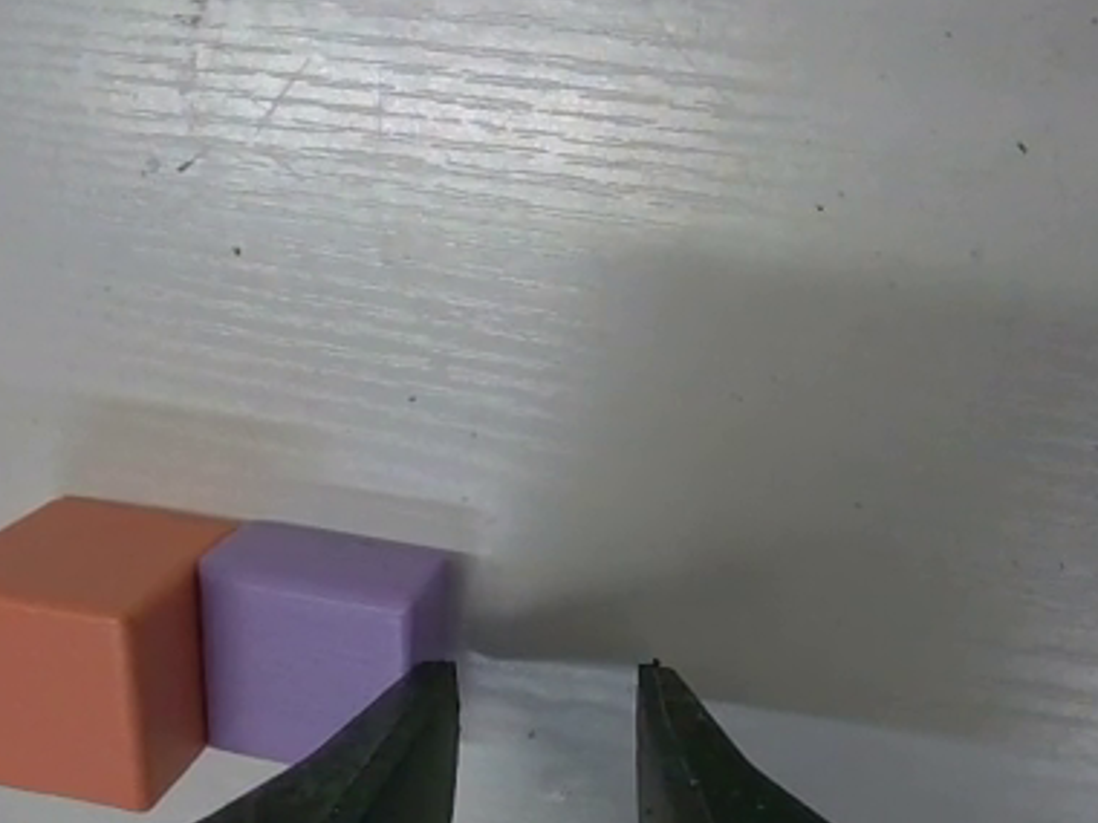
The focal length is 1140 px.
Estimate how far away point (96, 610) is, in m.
0.13
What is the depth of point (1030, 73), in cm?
11.8
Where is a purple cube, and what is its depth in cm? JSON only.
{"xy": [319, 619], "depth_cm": 14.3}
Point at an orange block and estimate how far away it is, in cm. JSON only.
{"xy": [62, 625], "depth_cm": 13.4}
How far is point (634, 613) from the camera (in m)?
0.15
